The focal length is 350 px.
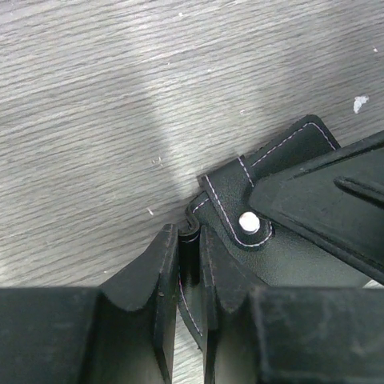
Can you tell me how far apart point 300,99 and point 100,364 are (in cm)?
15.1

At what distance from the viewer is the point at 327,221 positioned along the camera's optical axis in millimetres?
120

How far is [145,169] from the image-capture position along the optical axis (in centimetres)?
15.0

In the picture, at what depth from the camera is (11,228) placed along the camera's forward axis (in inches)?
5.55

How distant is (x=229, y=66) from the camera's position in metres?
0.153

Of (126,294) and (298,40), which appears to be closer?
(126,294)

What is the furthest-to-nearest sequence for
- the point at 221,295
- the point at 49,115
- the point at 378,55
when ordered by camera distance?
the point at 378,55 → the point at 49,115 → the point at 221,295

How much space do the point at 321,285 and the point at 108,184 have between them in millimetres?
104

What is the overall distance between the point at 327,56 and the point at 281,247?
0.093 metres

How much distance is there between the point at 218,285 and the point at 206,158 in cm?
8.1

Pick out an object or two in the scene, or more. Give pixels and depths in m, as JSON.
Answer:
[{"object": "snap stud", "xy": [248, 221], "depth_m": 0.145}, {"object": "card holder", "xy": [281, 147], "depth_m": 0.151}]

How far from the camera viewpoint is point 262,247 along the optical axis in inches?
5.85

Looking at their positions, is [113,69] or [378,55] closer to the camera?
[113,69]

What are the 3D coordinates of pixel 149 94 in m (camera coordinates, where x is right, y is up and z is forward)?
(-0.018, 0.041, 0.147)

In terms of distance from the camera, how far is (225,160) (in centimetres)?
15.8

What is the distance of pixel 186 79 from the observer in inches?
5.89

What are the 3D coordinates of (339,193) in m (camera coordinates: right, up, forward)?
(0.051, -0.001, 0.118)

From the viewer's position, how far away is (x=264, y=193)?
0.447 feet
